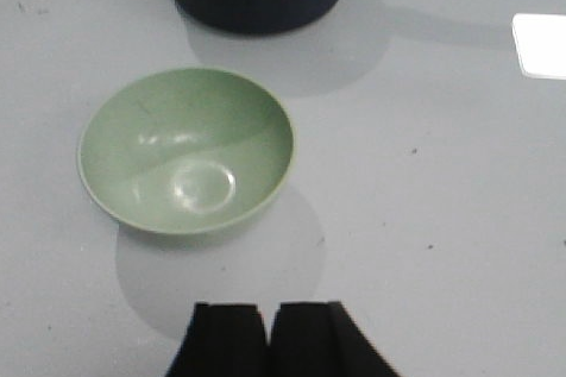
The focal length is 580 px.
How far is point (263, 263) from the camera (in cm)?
38.1
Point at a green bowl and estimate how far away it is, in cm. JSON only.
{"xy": [186, 152], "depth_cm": 43.5}
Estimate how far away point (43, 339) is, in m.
0.352
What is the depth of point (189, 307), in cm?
36.4
